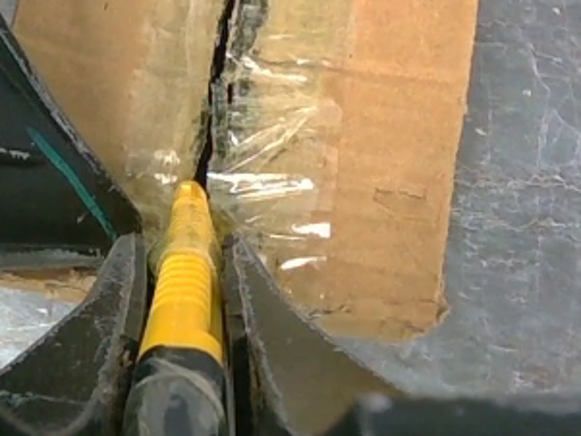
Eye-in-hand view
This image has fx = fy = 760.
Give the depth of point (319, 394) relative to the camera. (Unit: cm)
About 7.9 cm
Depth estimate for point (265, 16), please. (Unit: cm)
About 19.9 cm
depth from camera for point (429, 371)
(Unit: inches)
About 12.6 in
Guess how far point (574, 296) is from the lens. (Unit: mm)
About 334 mm
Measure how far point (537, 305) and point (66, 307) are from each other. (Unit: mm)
About 195 mm
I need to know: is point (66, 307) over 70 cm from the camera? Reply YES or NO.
NO
